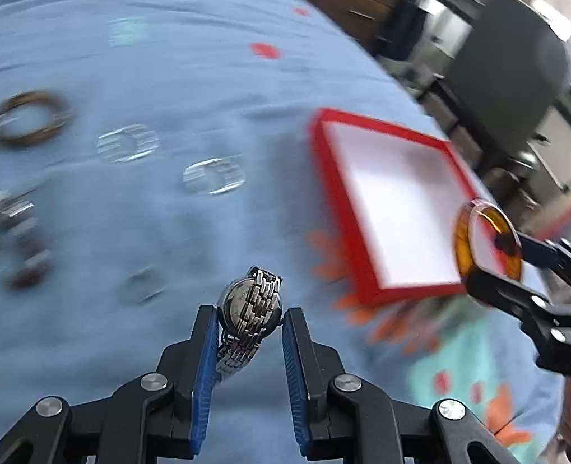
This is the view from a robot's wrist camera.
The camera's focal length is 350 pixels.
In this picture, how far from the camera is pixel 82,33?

About 32.4 cm.

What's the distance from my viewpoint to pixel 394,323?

About 26.8 cm.

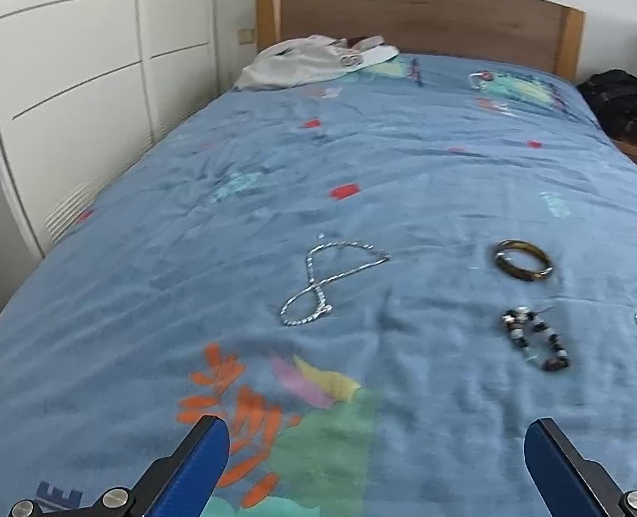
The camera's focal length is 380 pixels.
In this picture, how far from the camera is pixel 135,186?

About 68.8 cm.

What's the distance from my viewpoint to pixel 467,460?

About 23.6 cm.

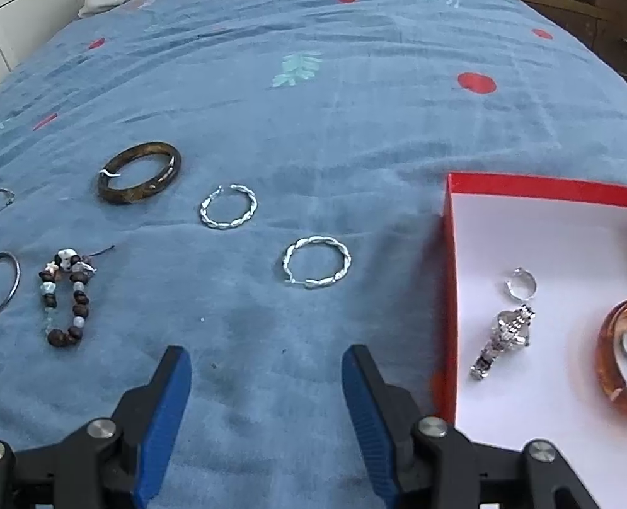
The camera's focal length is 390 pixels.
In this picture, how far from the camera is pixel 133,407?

About 7.8 cm.

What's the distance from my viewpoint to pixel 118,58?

About 52.8 cm.

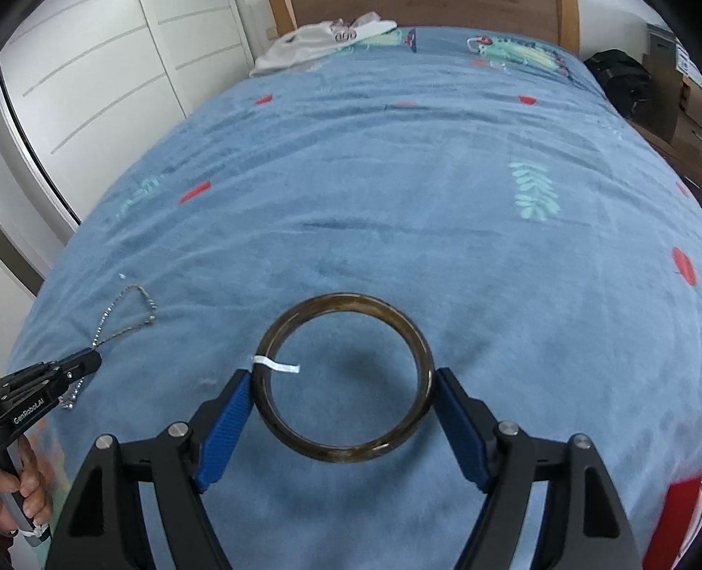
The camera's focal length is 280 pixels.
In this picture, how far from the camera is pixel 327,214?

About 20.6 cm.

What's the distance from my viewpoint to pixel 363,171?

About 23.8 cm.

